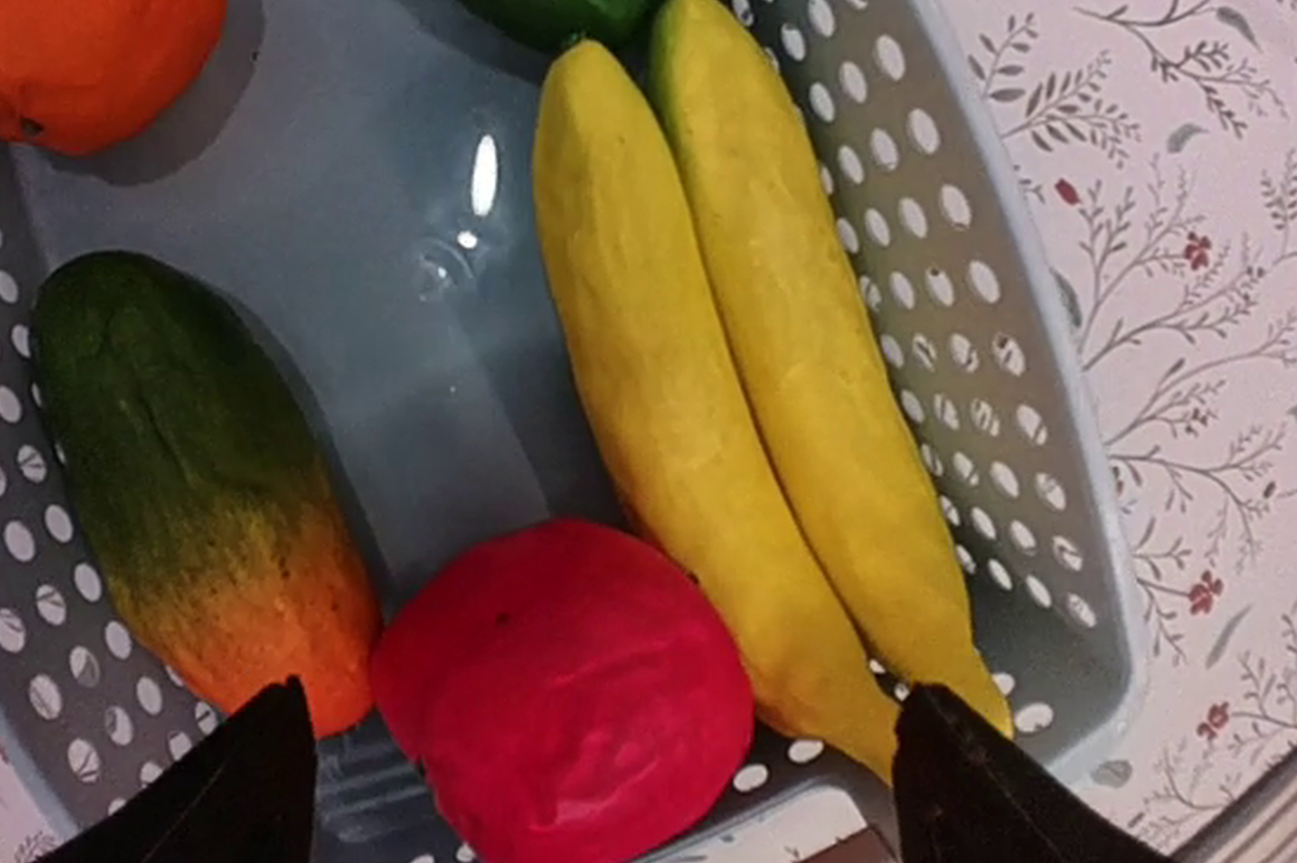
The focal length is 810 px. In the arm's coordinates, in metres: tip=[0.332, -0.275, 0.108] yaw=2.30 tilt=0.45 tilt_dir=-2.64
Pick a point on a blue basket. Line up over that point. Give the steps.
Blue basket: pixel (986, 359)
Where the gripper would land: (578, 618)
Gap right in the image ≈ 0.082 m
Gap up in the image ≈ 0.045 m
Image right, in the arm's axes = (cos(yaw), sin(yaw)) = (cos(2.30), sin(2.30)) = (-0.666, 0.746)
Image up, in the arm's axes = (-sin(yaw), cos(yaw)) = (-0.746, -0.666)
Move = gap right · image right + gap up · image up = 0.082 · (-0.666, 0.746) + 0.045 · (-0.746, -0.666) = (-0.088, 0.031) m
Goal = tip + move = (0.332, -0.275) + (-0.088, 0.031) = (0.244, -0.244) m
Length of the move = √((-0.088)² + 0.031²) = 0.093 m
Lined up already (within 0.02 m)? 0.093 ≥ 0.02, so no
